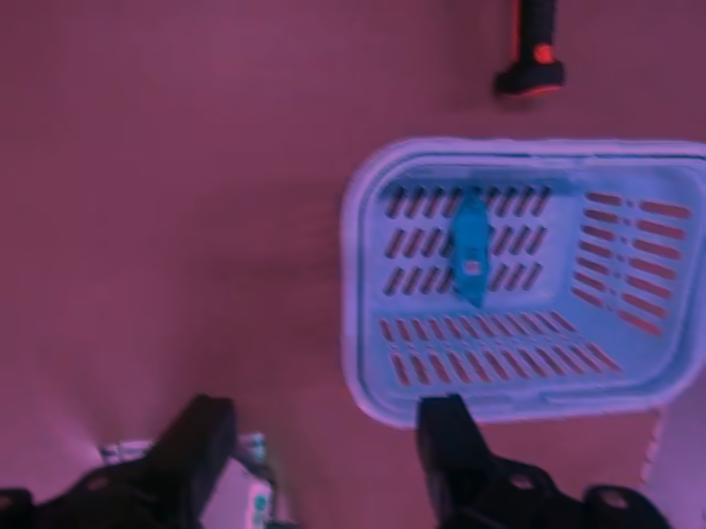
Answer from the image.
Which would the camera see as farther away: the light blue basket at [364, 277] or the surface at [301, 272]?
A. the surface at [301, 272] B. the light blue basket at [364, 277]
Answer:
A
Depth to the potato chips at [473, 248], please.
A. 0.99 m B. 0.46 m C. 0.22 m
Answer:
B
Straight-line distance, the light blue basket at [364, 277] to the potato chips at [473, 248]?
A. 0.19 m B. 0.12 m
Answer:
A
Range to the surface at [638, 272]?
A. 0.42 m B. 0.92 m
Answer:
A
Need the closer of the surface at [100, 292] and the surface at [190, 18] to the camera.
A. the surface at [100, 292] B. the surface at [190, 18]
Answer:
B
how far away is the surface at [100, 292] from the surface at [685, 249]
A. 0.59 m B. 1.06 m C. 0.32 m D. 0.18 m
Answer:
A
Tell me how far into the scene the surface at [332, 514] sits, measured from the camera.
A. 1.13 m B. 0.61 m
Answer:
B
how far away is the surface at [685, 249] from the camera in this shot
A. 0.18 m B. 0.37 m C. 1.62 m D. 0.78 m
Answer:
B
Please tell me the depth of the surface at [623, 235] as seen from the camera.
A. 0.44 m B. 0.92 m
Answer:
A
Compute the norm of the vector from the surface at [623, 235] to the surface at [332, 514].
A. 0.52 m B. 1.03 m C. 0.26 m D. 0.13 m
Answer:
A
